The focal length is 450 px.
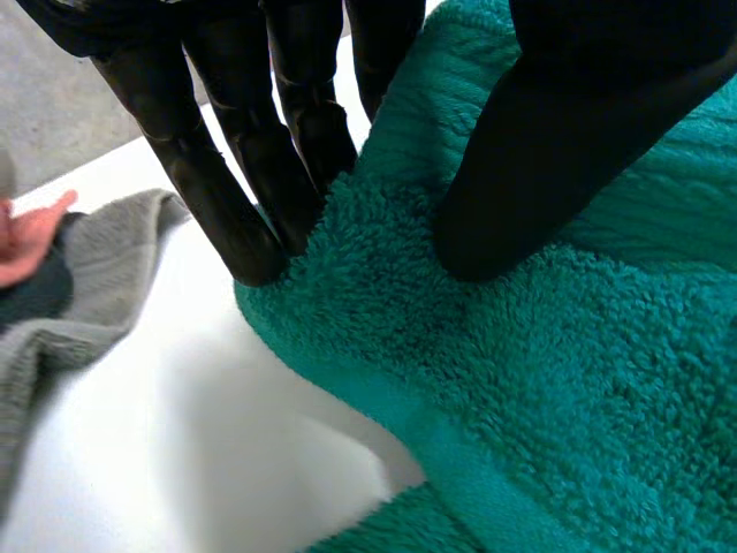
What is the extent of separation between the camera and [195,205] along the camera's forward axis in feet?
0.385

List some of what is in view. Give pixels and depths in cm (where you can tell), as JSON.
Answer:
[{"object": "grey cloth", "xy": [82, 289], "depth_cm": 24.9}, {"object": "green towel", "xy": [552, 381]}]

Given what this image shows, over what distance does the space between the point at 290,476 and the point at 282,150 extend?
0.311 ft

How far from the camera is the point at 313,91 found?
132 millimetres

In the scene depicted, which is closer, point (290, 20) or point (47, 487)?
point (290, 20)

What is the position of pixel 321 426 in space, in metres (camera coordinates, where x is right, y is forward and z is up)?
(-0.015, 0.144, -0.047)

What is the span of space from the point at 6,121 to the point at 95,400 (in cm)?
42.7

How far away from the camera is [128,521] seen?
0.138m

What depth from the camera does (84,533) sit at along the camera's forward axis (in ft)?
0.452

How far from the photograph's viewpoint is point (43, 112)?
1.535ft

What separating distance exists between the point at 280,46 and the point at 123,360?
14.8cm

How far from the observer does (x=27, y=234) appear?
0.809ft

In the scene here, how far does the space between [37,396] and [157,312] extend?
0.058 metres

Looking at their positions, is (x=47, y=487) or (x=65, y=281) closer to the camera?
(x=47, y=487)

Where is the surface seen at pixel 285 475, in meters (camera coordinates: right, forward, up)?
(-0.025, 0.135, -0.059)

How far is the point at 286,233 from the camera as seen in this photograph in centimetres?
12.4

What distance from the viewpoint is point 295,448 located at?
141mm

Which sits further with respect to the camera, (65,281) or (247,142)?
(65,281)
